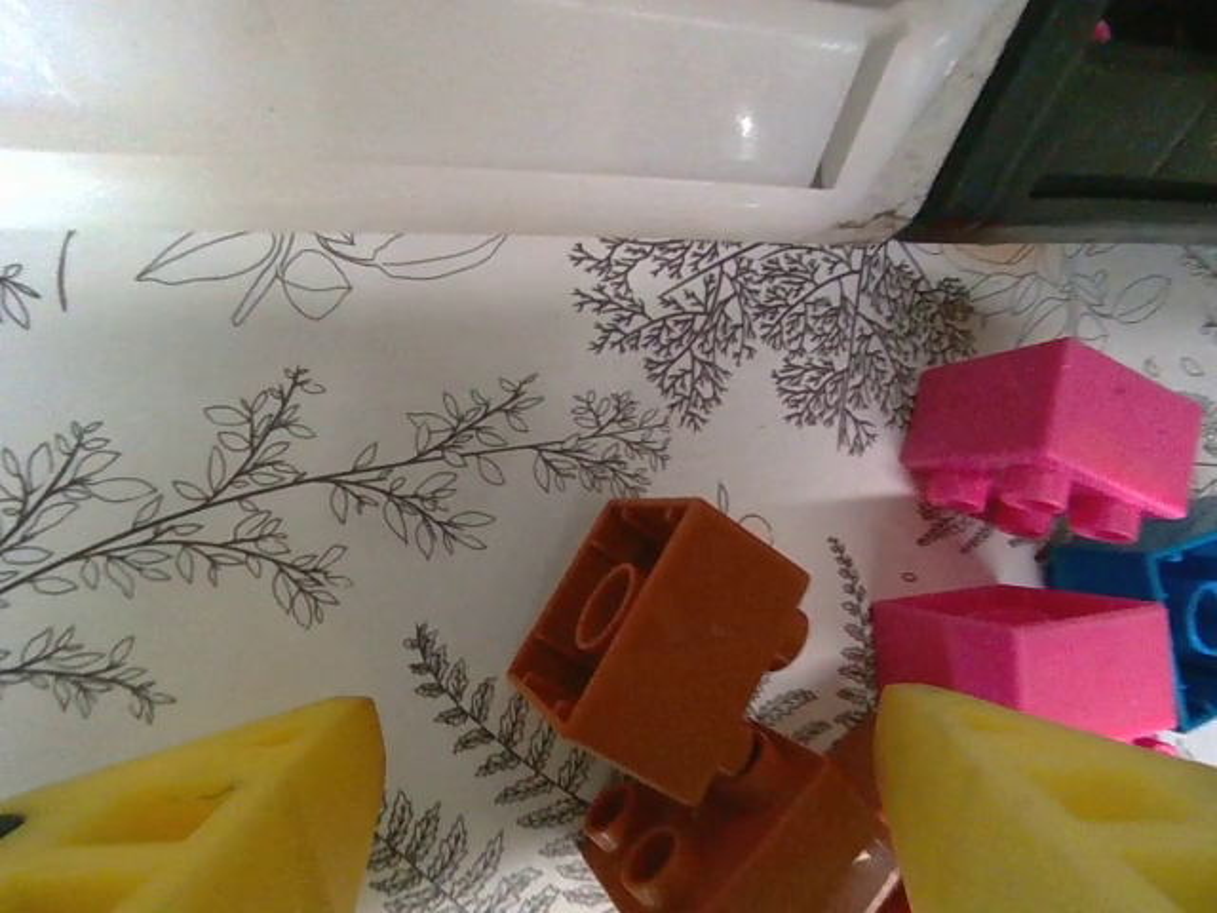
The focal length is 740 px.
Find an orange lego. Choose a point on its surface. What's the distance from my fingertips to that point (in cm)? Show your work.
Where the fingertips would meet: pixel (629, 728), depth ≈ 9.4 cm
Orange lego: pixel (666, 622), depth ≈ 8.6 cm
Forward = object depth − fingertip depth = 8.6 − 9.4 = -0.8 cm
Right of the fingertips ≈ 0.4 cm
Down from the fingertips ≈ -1.5 cm
Distance = √(forward² + right² + down²) = √((-0.8)² + 0.4² + (-1.5)²) = 1.7 cm
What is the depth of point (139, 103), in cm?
6.5
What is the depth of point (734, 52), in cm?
7.9
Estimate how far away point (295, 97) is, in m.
0.069
